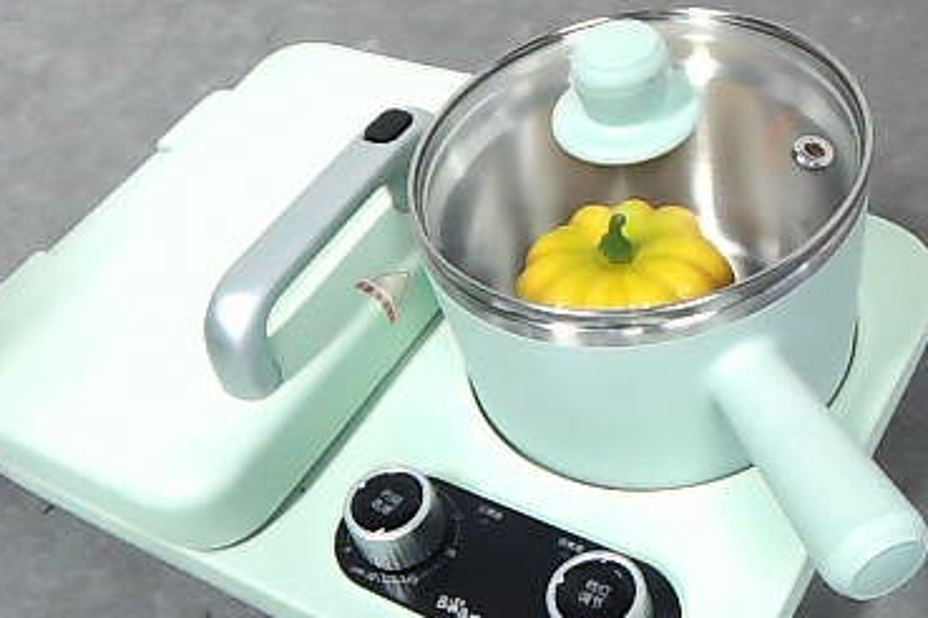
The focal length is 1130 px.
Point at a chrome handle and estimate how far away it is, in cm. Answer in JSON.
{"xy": [287, 262], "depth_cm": 41.4}
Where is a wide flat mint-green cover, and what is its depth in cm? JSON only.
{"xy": [152, 352], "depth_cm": 44.2}
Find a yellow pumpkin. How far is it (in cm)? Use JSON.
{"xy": [624, 262], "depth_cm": 39.4}
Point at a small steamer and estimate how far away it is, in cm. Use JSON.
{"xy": [655, 380], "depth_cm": 35.5}
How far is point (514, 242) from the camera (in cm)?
40.3
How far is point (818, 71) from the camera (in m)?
0.370
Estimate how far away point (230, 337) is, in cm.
40.4
